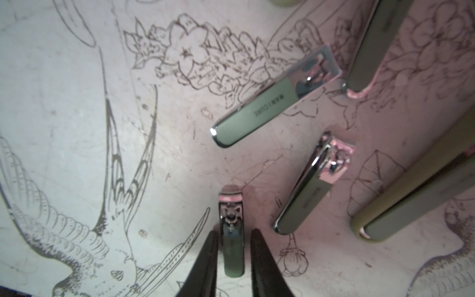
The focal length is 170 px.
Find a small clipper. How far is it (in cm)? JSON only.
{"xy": [327, 165], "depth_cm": 7.1}
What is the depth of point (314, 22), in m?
0.066
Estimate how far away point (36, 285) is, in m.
0.109
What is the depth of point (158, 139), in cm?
8.1
